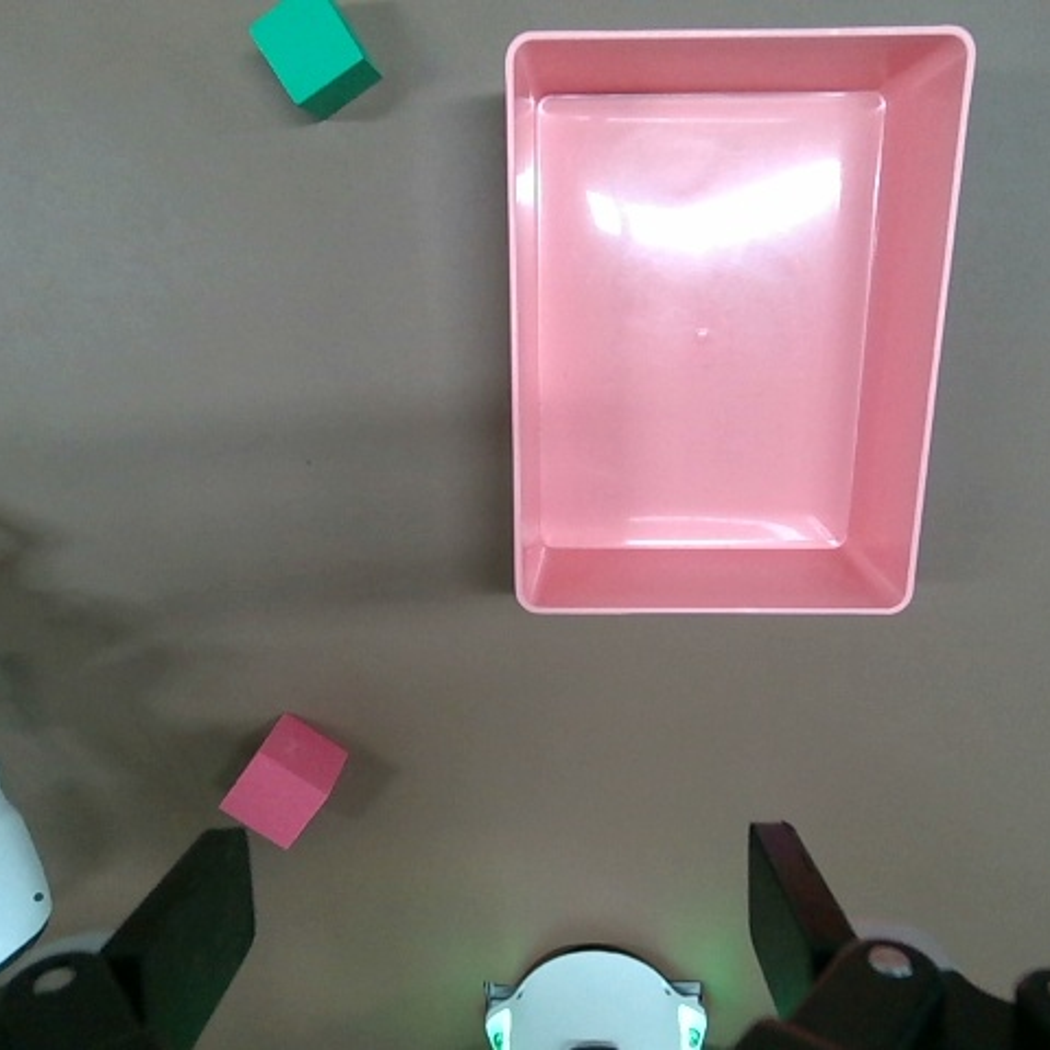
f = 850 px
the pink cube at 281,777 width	0.062 m
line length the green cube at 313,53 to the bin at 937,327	0.385 m
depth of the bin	0.471 m
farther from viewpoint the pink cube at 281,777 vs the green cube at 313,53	the pink cube
